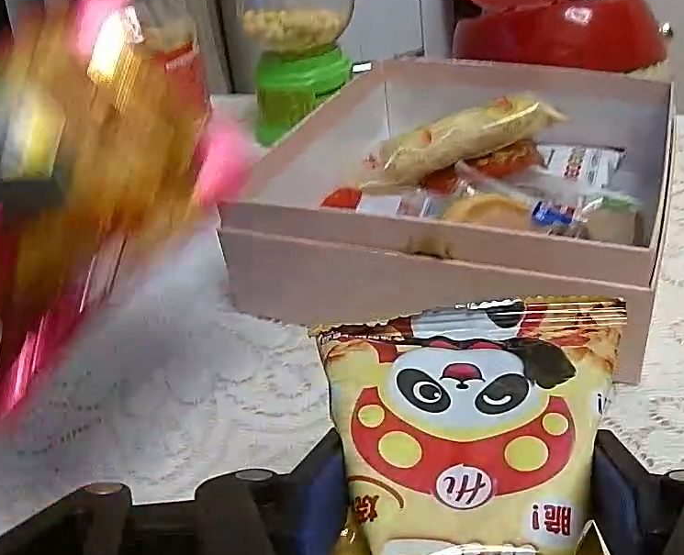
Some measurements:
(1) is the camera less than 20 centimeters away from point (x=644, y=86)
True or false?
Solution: false
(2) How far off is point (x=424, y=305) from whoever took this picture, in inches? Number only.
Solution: 11.5
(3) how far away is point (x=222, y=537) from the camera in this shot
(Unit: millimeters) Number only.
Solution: 79
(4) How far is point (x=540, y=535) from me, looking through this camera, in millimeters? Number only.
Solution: 105
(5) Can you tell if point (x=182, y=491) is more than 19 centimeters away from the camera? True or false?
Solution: true
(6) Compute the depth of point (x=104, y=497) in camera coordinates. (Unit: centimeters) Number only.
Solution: 8.8
